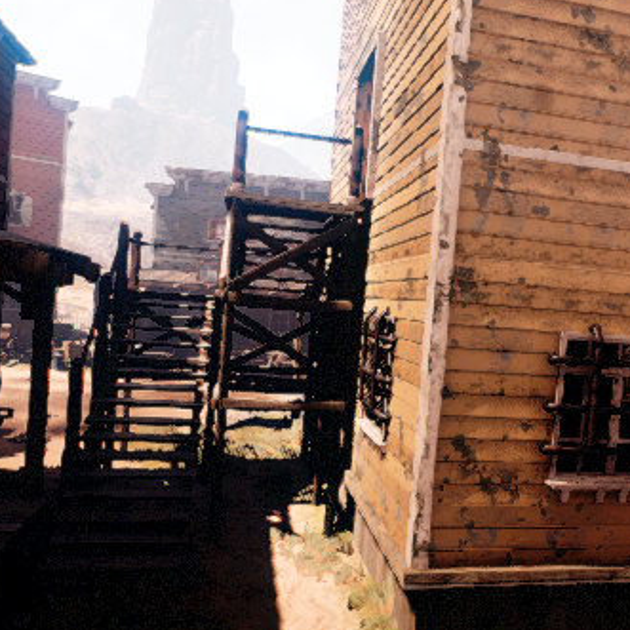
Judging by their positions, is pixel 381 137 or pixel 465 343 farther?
pixel 381 137

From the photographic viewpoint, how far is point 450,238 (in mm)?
5525

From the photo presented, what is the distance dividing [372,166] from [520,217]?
11.2 feet

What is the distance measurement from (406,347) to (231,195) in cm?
356

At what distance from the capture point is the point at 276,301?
8.61 meters

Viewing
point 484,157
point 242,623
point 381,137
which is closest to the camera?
point 484,157

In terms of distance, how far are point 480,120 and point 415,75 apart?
5.14ft

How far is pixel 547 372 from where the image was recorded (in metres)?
5.69

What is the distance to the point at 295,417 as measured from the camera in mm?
16197

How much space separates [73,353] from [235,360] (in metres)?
16.0

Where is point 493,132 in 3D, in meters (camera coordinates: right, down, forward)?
(1.70, -1.71, 5.57)

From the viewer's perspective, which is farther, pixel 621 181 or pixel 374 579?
pixel 374 579

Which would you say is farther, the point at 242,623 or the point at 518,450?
the point at 242,623

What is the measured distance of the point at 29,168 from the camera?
30669 mm

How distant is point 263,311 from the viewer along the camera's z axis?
2871cm

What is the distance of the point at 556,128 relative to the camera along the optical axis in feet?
18.5

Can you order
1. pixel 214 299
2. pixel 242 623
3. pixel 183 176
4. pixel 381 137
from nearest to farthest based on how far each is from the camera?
pixel 242 623, pixel 381 137, pixel 214 299, pixel 183 176

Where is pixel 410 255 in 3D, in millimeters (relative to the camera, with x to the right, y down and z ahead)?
(1067, -636, 6528)

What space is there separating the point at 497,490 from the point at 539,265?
2.20 meters

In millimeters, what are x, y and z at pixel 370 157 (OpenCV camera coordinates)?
(835, -2234, 8628)

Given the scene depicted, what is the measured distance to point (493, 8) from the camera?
5.52 meters

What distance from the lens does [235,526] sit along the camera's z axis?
9243 millimetres

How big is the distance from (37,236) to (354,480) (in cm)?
2707
